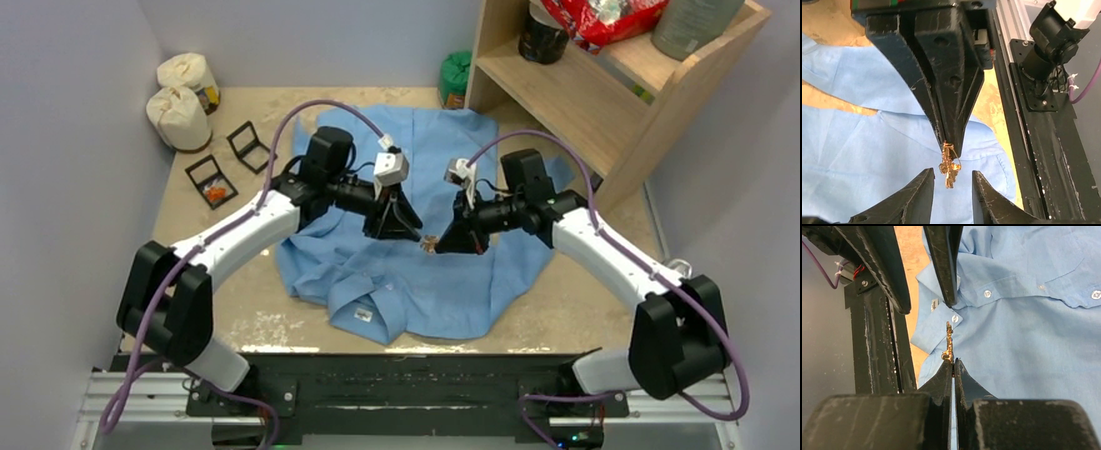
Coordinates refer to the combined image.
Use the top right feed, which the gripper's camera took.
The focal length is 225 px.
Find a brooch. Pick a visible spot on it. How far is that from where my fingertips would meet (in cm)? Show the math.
Where the fingertips would meet: at (952, 175), depth ~ 14.8 cm
Brooch: at (949, 167), depth ~ 18.2 cm
Ahead = object depth - fingertip depth = 18.2 - 14.8 = 3.4 cm
Right of the fingertips ~ -0.4 cm
Down from the fingertips ~ 0.0 cm
Distance = sqrt(ahead**2 + right**2 + down**2) = sqrt(3.4**2 + (-0.4)**2 + 0.0**2) = 3.4 cm
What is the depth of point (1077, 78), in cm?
53.1
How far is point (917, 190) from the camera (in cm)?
10.3
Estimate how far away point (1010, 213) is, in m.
0.079
